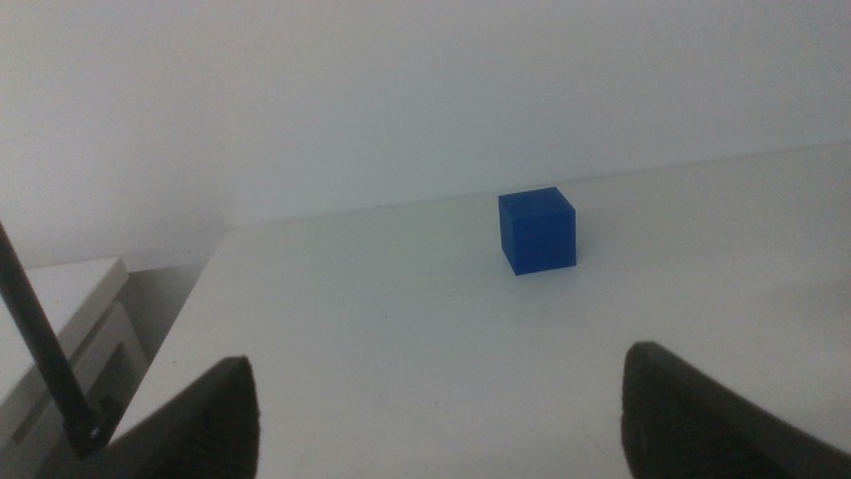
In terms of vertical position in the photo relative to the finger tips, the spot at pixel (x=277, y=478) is further down.
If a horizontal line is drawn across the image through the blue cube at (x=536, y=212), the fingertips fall below it.
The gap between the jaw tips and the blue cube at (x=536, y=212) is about 36.5 cm.
